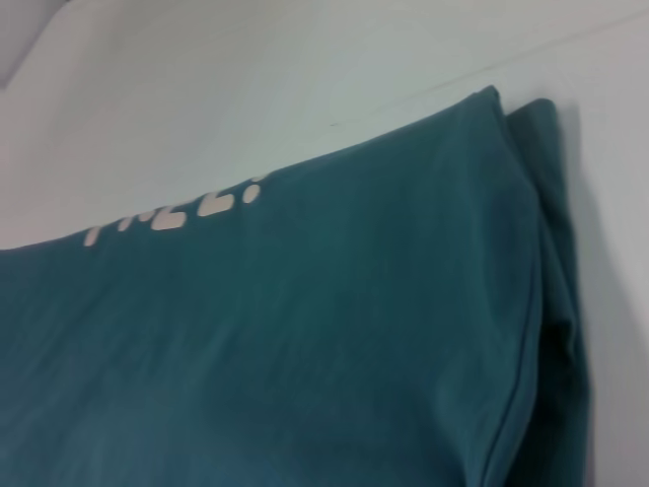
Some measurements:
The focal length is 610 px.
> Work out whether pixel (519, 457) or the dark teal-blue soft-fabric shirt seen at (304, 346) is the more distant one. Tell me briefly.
The dark teal-blue soft-fabric shirt seen at (304, 346).
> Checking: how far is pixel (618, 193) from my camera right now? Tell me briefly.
Roughly 26.5 cm.
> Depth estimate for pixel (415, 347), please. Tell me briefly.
27.0 cm, roughly.
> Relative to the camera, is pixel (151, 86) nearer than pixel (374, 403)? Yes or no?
no
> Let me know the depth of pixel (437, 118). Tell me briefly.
I'd say 35.1 cm.
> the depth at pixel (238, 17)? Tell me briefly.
The depth is 62.1 cm.
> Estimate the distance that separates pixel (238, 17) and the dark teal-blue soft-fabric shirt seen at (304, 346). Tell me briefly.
Approximately 42.6 cm.
